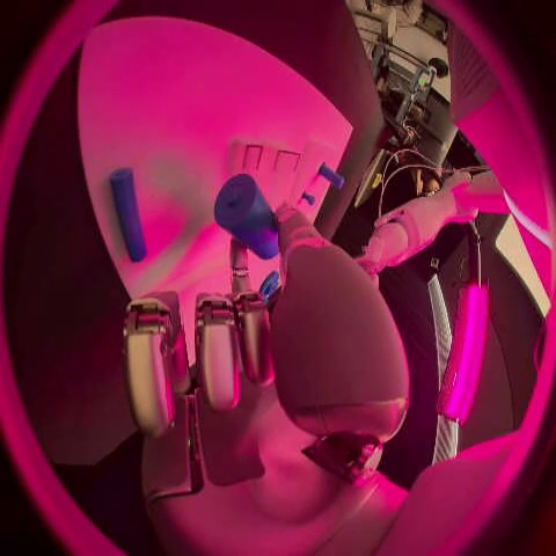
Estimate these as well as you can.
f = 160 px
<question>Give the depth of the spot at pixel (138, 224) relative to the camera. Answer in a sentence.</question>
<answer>From where the picture was taken, the spot at pixel (138, 224) is about 0.074 metres away.</answer>
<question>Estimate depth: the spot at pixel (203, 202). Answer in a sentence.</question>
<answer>From where the picture was taken, the spot at pixel (203, 202) is about 0.123 metres away.</answer>
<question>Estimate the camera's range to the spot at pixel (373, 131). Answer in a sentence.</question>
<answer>The spot at pixel (373, 131) sits 0.358 metres from the camera.</answer>
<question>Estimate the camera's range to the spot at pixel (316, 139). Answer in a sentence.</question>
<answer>The scene depth at the spot at pixel (316, 139) is 0.187 metres.</answer>
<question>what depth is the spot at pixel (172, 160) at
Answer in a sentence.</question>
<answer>The spot at pixel (172, 160) appears at a camera distance of 0.082 metres.</answer>
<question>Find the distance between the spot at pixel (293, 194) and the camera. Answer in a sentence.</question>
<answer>From where the picture was taken, the spot at pixel (293, 194) is about 0.227 metres away.</answer>
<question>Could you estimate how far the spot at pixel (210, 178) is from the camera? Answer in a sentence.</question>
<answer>The z-distance from the camera to the spot at pixel (210, 178) is 0.115 metres.</answer>
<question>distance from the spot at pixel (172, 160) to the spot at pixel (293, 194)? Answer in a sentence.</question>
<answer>The distance of the spot at pixel (172, 160) from the spot at pixel (293, 194) is about 0.180 metres.</answer>
